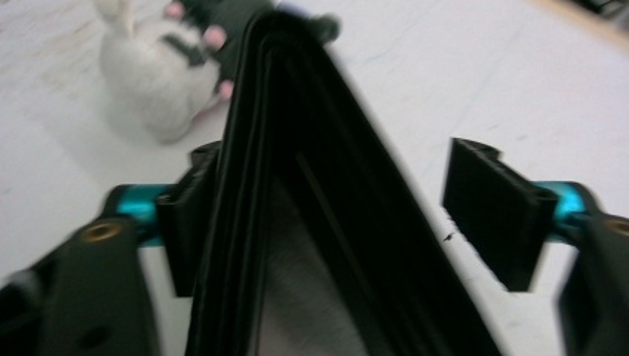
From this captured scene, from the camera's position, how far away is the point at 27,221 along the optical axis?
14.9 cm

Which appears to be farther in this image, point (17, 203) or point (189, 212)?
point (17, 203)

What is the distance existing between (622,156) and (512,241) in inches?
8.52

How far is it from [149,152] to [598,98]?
32.2 centimetres

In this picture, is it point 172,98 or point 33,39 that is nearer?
point 172,98

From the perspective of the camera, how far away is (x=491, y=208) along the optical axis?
0.297 feet

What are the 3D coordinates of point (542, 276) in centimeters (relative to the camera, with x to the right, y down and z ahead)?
(12.4, 5.4, 17.4)

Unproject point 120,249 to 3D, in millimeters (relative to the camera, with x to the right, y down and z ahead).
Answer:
(-39, 15, 65)

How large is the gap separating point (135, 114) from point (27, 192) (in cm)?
6.5

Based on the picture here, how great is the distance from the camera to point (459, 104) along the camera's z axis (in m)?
0.22

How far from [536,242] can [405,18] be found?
234 mm

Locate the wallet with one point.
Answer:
[312, 149]

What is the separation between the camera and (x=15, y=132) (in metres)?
0.17

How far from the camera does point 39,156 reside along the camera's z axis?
164 millimetres

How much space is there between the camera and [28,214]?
15.1cm

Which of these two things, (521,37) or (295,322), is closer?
(295,322)

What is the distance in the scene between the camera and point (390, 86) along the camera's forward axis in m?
0.22

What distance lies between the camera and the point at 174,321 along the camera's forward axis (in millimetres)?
134
